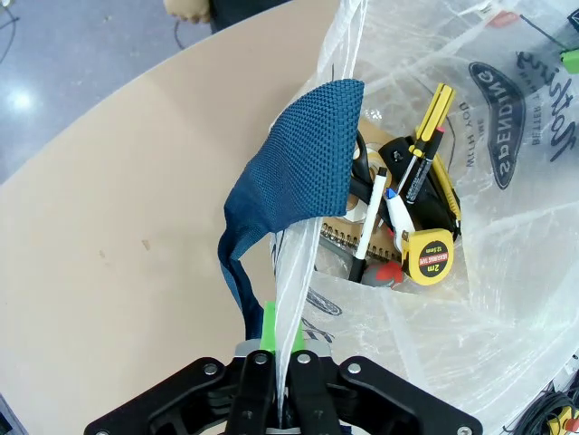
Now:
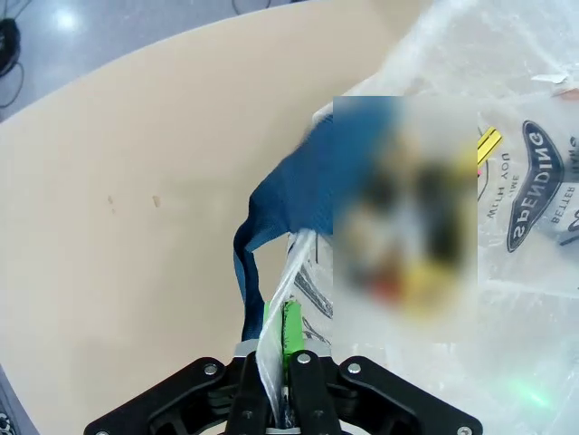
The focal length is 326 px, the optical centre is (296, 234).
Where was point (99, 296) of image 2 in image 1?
[112, 352]
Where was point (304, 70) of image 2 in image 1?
[256, 84]
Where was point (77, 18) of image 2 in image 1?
[32, 96]
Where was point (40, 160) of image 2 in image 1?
[25, 233]
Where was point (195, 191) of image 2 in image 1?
[181, 226]
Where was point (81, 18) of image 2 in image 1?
[36, 95]
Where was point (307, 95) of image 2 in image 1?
[265, 107]
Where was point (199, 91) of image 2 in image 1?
[162, 130]
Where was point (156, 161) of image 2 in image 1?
[136, 207]
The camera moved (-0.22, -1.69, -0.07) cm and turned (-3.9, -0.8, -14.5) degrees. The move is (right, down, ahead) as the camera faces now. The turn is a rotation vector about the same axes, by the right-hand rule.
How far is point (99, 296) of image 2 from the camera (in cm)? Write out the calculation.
In image 1: (112, 352)
Lens distortion: too large to triangulate
Depth by eye ≈ 36.1 cm
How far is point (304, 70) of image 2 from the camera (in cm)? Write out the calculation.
In image 1: (256, 84)
Lens distortion: too large to triangulate
Depth by eye ≈ 35.5 cm
